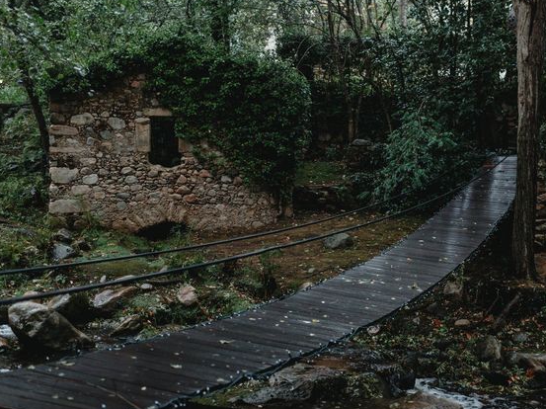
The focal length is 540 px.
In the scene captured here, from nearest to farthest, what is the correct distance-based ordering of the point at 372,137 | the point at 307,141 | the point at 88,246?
the point at 88,246 < the point at 307,141 < the point at 372,137

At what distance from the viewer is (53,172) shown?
861 cm

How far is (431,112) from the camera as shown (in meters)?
9.20

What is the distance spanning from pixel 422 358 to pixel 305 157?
6.83 meters

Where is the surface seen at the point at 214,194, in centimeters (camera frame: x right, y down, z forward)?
(-95, -17, 893)

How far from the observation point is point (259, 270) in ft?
22.6

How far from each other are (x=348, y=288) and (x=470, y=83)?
5.69m

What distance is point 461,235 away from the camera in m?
6.18

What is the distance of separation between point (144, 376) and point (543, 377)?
3690mm

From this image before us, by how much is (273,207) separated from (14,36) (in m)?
4.86

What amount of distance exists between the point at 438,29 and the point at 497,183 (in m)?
3.22

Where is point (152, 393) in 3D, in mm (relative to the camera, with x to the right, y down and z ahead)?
(-653, 1024, 2985)

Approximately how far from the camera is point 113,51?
849 centimetres

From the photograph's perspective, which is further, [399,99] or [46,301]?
[399,99]

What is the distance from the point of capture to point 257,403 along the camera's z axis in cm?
437

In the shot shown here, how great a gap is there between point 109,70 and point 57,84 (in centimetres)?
80

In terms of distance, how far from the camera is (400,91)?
418 inches

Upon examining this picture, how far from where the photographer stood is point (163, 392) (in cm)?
301

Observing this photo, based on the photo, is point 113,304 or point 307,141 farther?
point 307,141

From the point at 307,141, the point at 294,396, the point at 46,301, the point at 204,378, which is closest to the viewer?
the point at 204,378

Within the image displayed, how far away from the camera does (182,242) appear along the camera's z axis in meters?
8.10

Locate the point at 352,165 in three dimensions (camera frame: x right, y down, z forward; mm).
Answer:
(1528, -746, 10373)
